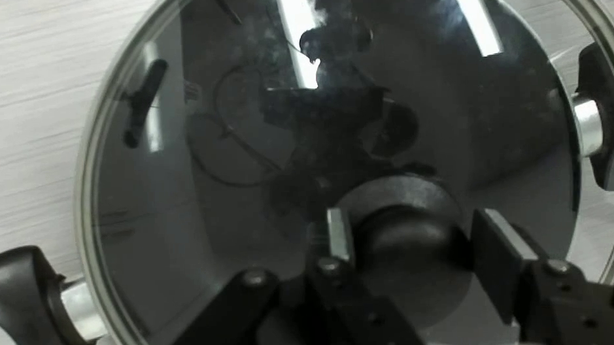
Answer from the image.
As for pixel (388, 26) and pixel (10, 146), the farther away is pixel (10, 146).
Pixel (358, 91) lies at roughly 204 mm from the camera.
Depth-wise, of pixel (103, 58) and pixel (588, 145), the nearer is pixel (588, 145).
